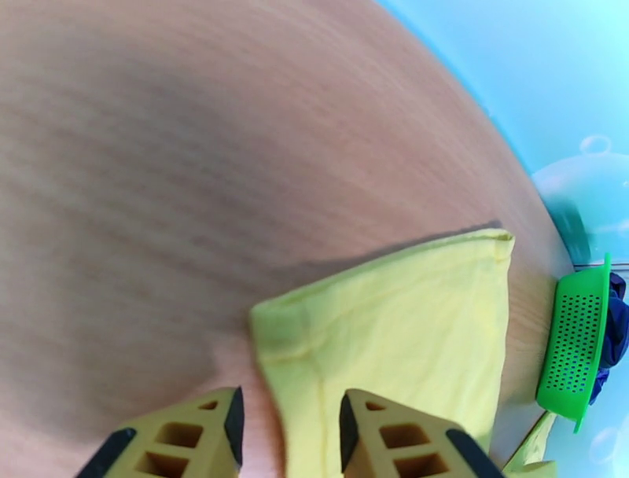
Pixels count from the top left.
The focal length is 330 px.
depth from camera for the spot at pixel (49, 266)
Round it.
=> It's roughly 0.08 metres from the lens.
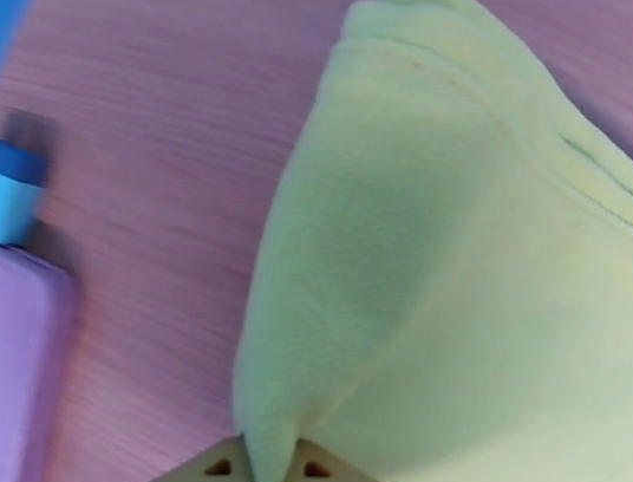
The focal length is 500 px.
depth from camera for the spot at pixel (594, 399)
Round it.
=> It's roughly 0.17 metres from the lens.
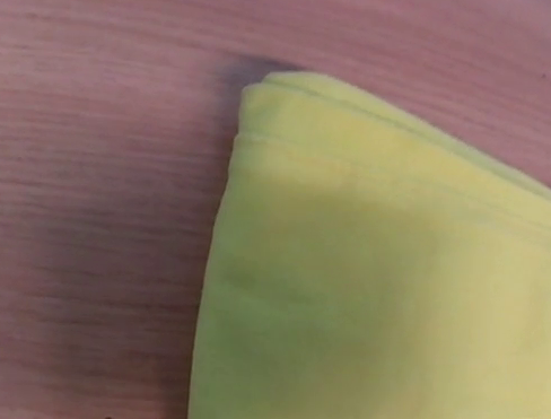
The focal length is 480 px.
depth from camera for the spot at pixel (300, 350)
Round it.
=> It's roughly 0.16 metres from the lens.
